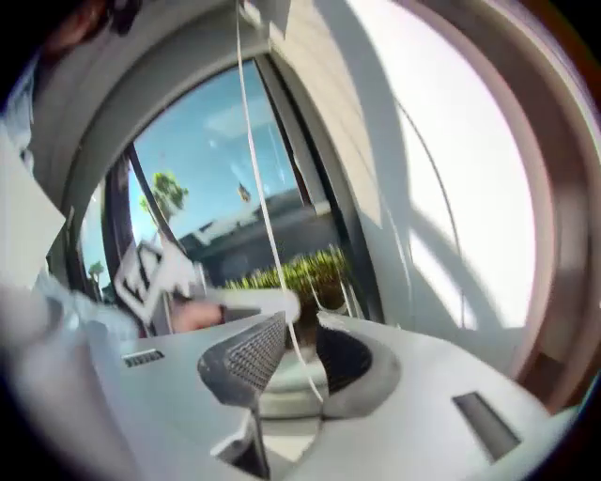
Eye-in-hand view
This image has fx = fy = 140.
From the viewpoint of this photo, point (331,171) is 258 mm away.
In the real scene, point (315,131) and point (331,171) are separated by 96 mm, point to point.
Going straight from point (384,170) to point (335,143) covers 145 mm.
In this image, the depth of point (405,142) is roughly 92 mm.
